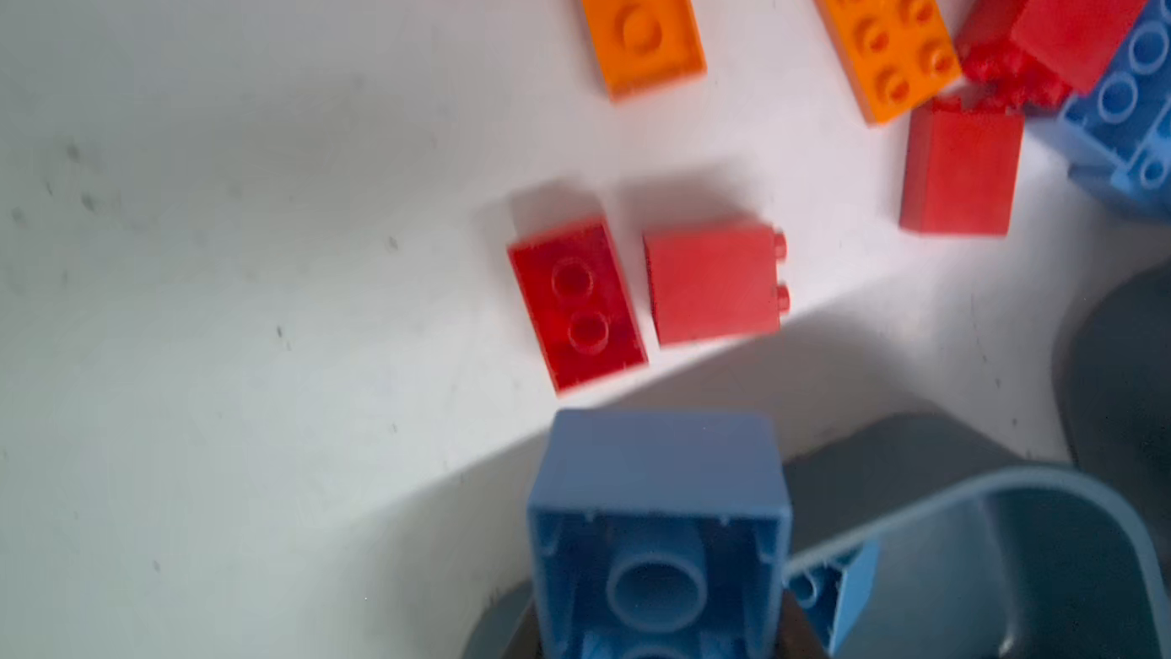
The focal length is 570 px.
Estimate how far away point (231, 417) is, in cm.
20.0
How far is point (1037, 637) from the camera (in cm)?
23.9
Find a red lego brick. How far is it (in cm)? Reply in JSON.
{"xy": [569, 277], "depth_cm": 17.9}
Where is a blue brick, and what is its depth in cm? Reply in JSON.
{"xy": [660, 512], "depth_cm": 6.6}
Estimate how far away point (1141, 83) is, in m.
0.19
